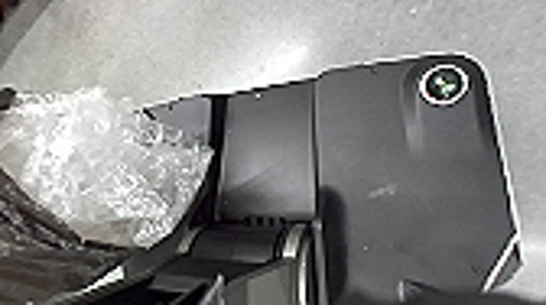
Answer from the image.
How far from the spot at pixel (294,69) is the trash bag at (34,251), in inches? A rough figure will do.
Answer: ~24 inches
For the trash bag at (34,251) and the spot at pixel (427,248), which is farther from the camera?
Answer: the spot at pixel (427,248)
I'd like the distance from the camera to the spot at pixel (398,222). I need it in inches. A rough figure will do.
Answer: ~15 inches
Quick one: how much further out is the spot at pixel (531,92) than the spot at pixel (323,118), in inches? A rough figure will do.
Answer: ~4 inches
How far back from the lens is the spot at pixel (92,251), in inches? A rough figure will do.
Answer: ~11 inches
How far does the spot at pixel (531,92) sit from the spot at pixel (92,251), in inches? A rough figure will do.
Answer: ~29 inches
